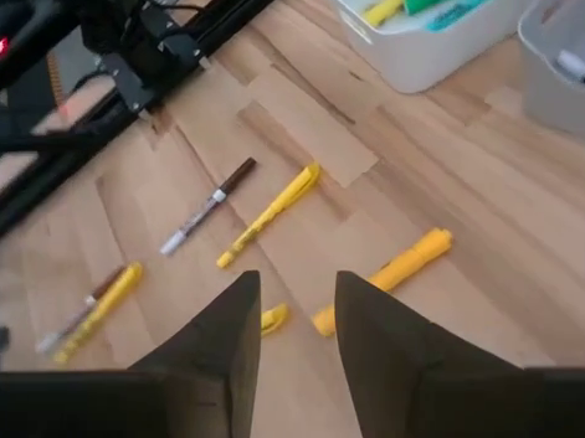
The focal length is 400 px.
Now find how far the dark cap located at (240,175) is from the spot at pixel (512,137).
245 millimeters.
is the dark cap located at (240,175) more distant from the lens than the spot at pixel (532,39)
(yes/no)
Yes.
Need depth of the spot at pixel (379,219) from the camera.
343 millimeters.
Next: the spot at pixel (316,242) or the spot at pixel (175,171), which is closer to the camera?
The spot at pixel (316,242).
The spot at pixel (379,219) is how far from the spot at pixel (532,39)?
166 millimeters.
